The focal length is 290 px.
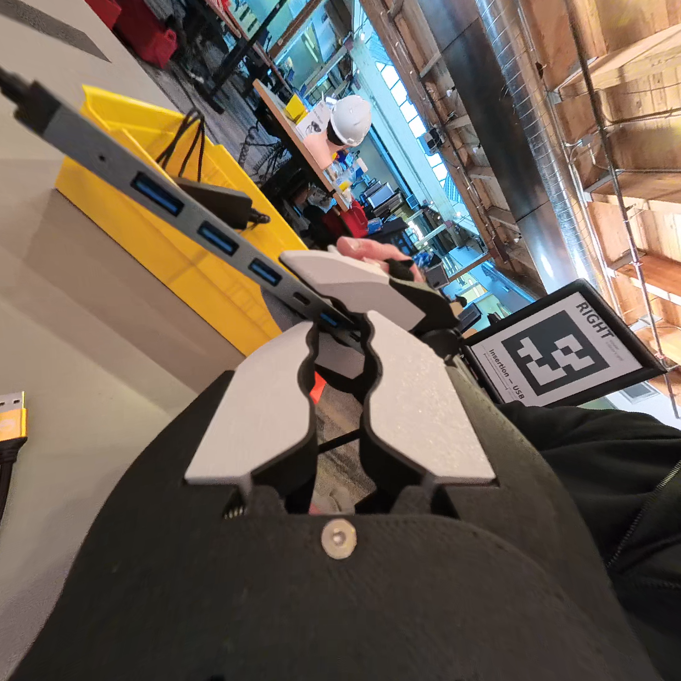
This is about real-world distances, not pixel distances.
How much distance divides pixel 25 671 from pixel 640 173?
5.01 m

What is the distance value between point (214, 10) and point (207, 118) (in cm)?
80.1

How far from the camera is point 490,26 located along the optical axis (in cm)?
278.9

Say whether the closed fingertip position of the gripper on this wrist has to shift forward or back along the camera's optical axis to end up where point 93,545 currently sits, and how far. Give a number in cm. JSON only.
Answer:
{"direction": "back", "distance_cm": 9.1}

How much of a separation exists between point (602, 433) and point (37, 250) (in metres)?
0.60

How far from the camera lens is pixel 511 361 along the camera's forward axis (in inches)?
27.98

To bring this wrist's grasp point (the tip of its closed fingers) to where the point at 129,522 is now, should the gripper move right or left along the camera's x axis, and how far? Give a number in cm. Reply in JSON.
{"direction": "left", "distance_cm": 4.1}

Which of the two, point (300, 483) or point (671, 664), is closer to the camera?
point (300, 483)

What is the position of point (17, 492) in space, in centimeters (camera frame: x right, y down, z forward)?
(-17.9, 8.4, 15.9)

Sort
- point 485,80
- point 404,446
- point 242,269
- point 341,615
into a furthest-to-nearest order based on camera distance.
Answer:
1. point 485,80
2. point 242,269
3. point 404,446
4. point 341,615

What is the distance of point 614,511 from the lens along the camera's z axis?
267 mm

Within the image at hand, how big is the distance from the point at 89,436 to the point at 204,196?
0.920 feet

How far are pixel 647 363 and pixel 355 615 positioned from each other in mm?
838

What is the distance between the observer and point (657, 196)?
2878mm

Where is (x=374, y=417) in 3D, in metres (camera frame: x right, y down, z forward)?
(0.009, 0.021, 0.076)

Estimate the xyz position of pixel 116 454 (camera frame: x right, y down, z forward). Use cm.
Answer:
(-16.0, 8.1, 20.4)

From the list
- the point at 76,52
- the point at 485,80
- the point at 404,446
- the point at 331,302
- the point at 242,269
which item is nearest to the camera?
the point at 404,446

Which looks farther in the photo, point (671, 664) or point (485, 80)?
point (485, 80)

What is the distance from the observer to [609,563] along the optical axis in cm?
25.0

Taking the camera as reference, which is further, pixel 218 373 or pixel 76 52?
pixel 76 52

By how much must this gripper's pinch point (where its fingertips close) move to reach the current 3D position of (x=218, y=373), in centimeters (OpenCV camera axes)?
(-13.7, 4.7, 17.8)

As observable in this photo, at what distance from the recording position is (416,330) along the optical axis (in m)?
0.18

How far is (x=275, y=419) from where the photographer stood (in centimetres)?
7.6

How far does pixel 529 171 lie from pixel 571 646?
4.85 m

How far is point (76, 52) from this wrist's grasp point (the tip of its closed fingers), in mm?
647

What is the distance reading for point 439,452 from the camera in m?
0.07

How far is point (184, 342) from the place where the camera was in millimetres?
306
